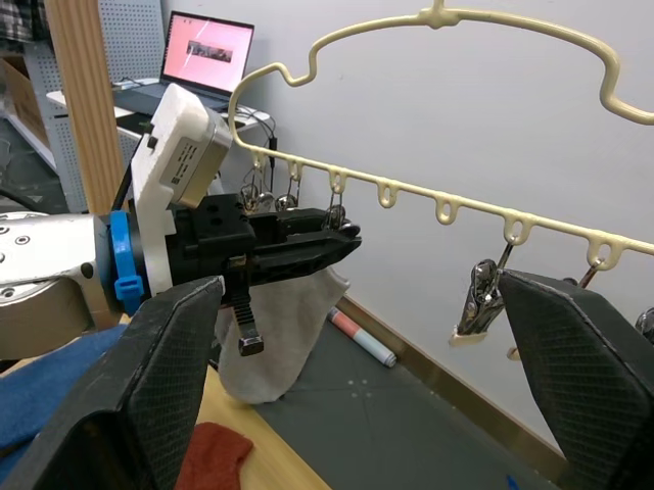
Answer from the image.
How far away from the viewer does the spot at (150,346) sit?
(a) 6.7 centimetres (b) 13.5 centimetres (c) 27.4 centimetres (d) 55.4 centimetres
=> a
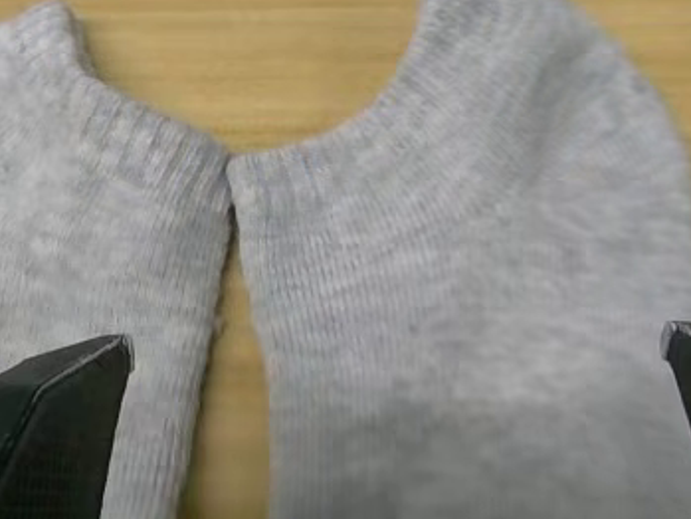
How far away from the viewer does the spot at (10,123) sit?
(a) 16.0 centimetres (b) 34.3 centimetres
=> a
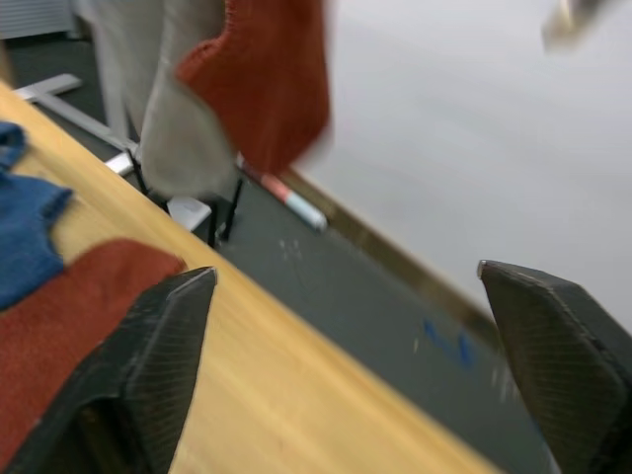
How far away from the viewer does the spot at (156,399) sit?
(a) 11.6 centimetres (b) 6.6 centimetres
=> b
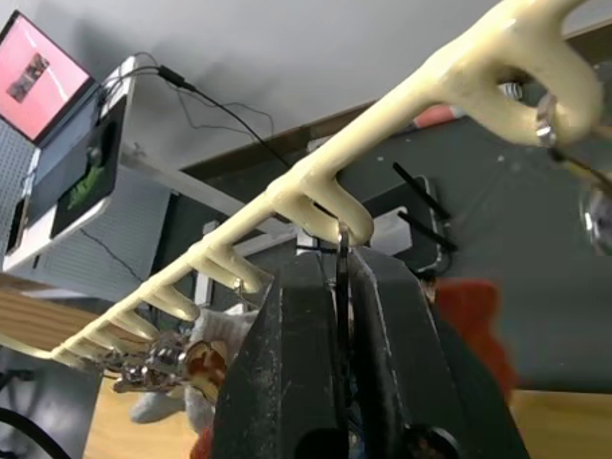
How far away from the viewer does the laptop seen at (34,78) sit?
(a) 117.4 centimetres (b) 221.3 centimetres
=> a
